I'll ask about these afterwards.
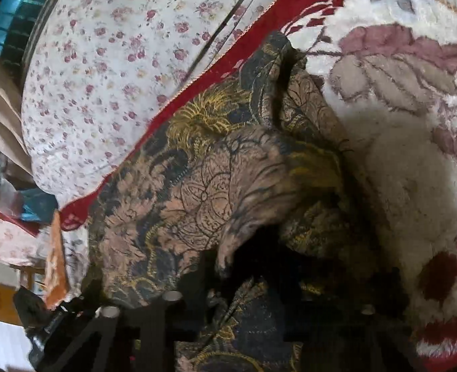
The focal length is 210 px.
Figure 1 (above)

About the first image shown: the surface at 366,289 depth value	8 centimetres.
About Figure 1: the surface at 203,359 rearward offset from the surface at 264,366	3 centimetres.
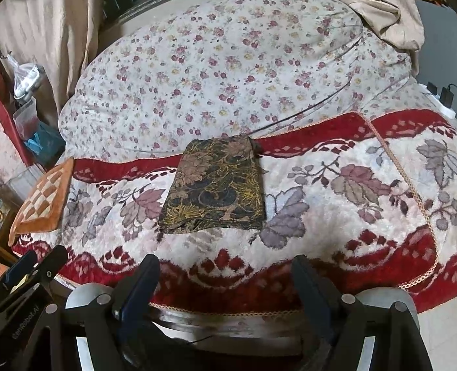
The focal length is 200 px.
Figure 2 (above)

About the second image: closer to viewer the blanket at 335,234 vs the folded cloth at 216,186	The blanket.
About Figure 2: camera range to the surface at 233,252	35 centimetres.
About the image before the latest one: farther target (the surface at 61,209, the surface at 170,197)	The surface at 61,209.
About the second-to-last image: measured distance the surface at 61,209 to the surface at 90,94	54 centimetres.
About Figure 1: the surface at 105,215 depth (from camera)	29 centimetres.
